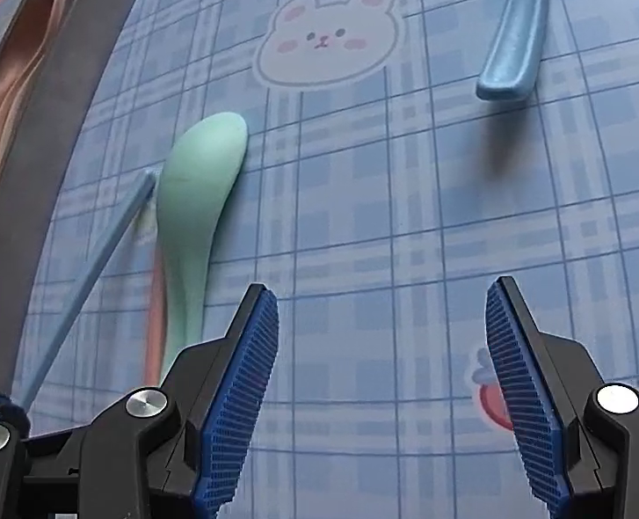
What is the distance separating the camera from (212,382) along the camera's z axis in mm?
92

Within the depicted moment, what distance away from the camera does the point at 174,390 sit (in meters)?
0.091

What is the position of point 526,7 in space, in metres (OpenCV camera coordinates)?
(0.067, -0.081, 0.153)

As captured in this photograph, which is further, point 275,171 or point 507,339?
point 275,171

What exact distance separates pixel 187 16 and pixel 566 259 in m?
0.221

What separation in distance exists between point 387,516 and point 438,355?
0.051 metres

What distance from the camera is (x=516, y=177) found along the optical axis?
151 mm

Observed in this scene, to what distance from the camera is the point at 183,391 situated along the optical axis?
0.299ft

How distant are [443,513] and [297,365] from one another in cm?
6.5

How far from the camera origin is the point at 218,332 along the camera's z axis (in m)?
0.192

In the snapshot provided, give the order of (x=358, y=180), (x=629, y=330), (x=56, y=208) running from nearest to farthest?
(x=629, y=330) < (x=358, y=180) < (x=56, y=208)

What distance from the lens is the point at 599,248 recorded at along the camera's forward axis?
0.439 ft

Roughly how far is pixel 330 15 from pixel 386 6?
25mm

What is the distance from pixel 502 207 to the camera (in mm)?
151

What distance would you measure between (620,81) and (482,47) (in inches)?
1.94

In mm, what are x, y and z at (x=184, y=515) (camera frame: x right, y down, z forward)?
(-20, 38, 71)

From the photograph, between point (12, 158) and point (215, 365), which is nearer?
point (215, 365)

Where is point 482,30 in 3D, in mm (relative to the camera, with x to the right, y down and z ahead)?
(56, -78, 168)

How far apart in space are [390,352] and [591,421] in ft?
0.284

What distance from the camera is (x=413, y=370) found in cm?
15.3

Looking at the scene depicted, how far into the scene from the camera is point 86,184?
260 millimetres

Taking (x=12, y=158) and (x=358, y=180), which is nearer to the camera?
(x=358, y=180)

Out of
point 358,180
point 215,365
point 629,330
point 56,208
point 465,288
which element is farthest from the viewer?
point 56,208
